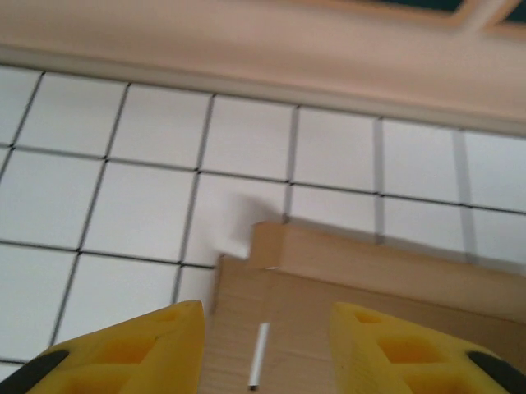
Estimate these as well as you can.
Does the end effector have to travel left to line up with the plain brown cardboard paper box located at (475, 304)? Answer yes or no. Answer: No
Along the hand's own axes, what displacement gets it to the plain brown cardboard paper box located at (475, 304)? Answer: 0.213 m right, 0.167 m down, 0.176 m forward
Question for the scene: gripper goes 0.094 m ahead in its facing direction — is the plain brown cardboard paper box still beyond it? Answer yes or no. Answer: Yes
